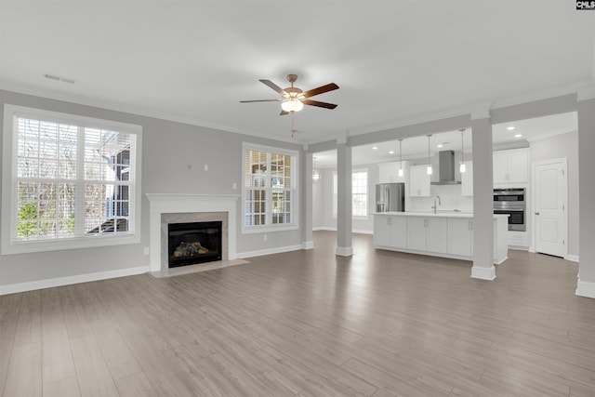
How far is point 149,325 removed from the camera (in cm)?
288

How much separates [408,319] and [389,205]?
22.8 feet

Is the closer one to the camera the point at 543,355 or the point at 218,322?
the point at 543,355

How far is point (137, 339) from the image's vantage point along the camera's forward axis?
2578 millimetres

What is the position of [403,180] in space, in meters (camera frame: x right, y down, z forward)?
(3.55, -0.59, 9.64)

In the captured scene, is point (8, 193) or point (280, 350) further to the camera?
point (8, 193)

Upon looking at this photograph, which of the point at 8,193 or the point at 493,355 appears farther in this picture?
the point at 8,193

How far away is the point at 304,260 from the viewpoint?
6062 millimetres

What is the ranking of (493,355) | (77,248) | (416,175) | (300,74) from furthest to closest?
(416,175)
(77,248)
(300,74)
(493,355)

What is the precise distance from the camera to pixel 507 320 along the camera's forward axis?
3023 millimetres

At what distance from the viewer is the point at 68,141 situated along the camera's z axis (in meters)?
4.35

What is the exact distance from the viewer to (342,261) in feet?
19.5

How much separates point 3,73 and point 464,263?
7842 millimetres

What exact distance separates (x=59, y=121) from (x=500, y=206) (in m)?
9.51

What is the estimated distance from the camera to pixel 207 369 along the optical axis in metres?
2.13

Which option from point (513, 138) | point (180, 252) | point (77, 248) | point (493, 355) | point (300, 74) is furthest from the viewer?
point (513, 138)

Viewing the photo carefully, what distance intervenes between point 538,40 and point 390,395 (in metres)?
3.38

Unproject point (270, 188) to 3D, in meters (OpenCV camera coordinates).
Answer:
(-0.66, -0.25, 6.94)

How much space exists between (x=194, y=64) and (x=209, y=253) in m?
3.73

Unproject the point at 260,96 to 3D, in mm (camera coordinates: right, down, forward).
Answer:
(-541, -1508, 4262)

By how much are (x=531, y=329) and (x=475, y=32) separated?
9.40 ft

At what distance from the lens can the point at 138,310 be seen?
3299 mm

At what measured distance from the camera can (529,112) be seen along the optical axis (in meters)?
4.21
